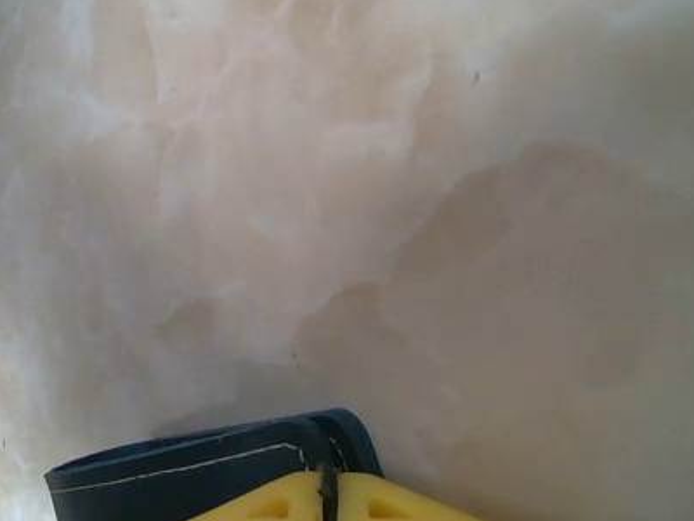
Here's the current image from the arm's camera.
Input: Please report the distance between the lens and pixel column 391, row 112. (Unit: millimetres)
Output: 84
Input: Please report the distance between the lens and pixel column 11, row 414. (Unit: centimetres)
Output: 19.7
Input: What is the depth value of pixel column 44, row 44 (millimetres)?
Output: 141
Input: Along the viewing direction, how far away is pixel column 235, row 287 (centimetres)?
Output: 11.2
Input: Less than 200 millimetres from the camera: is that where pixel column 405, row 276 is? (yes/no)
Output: yes
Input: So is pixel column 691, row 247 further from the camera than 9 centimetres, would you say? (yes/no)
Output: no
